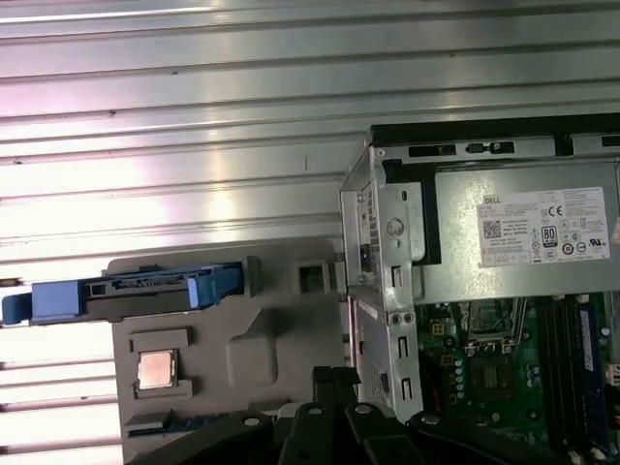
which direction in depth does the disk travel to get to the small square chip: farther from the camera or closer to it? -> Farther
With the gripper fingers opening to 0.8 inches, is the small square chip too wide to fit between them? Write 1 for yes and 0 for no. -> 1
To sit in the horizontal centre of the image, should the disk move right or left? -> Right
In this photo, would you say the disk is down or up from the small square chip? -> Up
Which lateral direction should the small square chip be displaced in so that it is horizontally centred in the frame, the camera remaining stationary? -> Right
